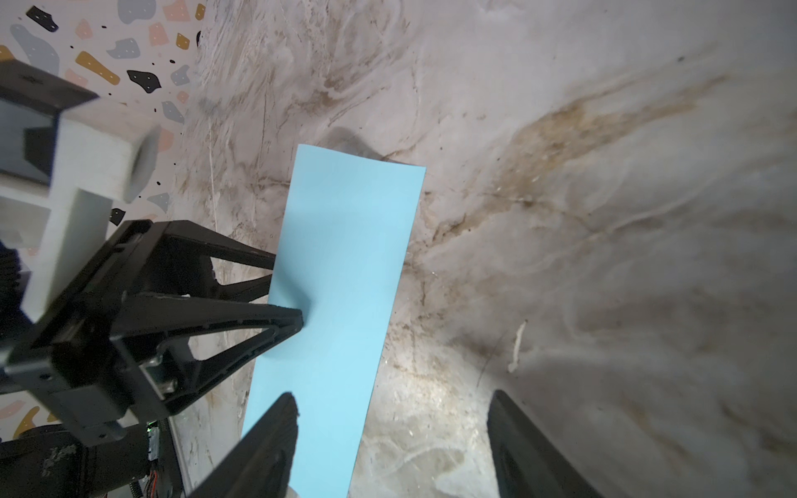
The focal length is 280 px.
Which horizontal direction does the light blue paper @ (353, 198) take toward the small white scrap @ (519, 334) in this image, right or left?
a. right
b. left
a. right
Which way does the small white scrap need to move relative to the camera to reach the light blue paper @ (353, 198), farther or closer?
a. closer
b. farther
b. farther
If the light blue paper @ (353, 198) were slid to the small white scrap, which way would it move in the image, down or up?
a. down
b. up
a. down
